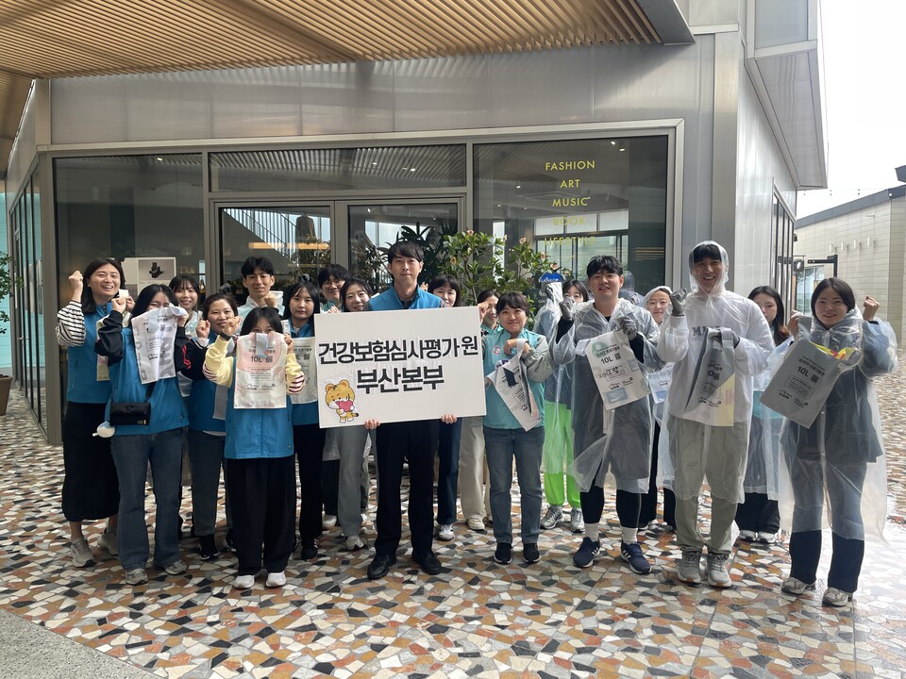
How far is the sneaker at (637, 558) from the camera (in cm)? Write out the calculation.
Opposite edges: (625, 542), (642, 574)
Physical size across the line of sight: about 20.7 cm
Size in pixels = sqrt((642 - 625)^2 + (574 - 542)^2) = 36 px
Focal length: about 680 px
Depth = focal length * physical size / size in pixels = 680 * 20.7 / 36 = 391.0 cm
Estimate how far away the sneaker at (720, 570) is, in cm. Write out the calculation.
Opposite edges: (715, 552), (719, 588)
Physical size across the line of sight: about 19.3 cm
Size in pixels = sqrt((719 - 715)^2 + (588 - 552)^2) = 36 px
Depth = focal length * physical size / size in pixels = 680 * 19.3 / 36 = 364.6 cm
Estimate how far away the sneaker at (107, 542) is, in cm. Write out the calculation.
Opposite edges: (108, 528), (109, 554)
Physical size across the line of sight: about 15.4 cm
Size in pixels = sqrt((109 - 108)^2 + (554 - 528)^2) = 26 px
Depth = focal length * physical size / size in pixels = 680 * 15.4 / 26 = 402.8 cm
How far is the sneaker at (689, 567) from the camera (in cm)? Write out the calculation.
Opposite edges: (689, 550), (690, 584)
Physical size across the line of sight: about 18.4 cm
Size in pixels = sqrt((690 - 689)^2 + (584 - 550)^2) = 34 px
Depth = focal length * physical size / size in pixels = 680 * 18.4 / 34 = 368.0 cm
